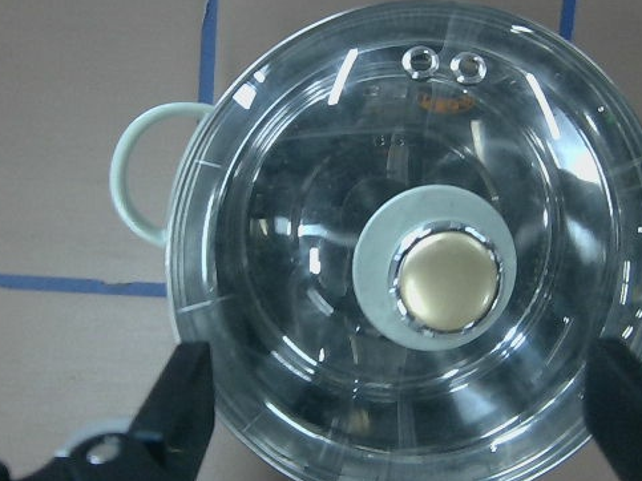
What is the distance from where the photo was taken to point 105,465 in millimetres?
99

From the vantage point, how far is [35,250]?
431 mm

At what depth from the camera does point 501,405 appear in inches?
12.87

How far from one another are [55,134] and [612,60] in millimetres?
381

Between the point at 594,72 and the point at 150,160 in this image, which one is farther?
the point at 150,160

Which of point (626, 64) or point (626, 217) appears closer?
point (626, 217)

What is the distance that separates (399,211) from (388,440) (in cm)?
13.3

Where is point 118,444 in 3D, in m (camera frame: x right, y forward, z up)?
(-0.033, 0.105, -0.033)

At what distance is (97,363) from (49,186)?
0.411 feet

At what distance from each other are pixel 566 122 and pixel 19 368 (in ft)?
1.266

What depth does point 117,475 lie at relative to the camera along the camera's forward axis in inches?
3.80

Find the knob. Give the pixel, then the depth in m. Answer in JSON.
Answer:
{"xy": [448, 279], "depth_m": 0.236}

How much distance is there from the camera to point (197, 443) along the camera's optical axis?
0.443ft

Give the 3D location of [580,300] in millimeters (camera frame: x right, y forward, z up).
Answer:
(135, 319, -32)

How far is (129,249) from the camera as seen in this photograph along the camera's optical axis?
431 mm

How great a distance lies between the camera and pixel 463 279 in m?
0.236

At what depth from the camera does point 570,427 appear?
307 millimetres

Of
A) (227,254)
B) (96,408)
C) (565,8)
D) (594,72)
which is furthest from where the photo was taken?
(96,408)
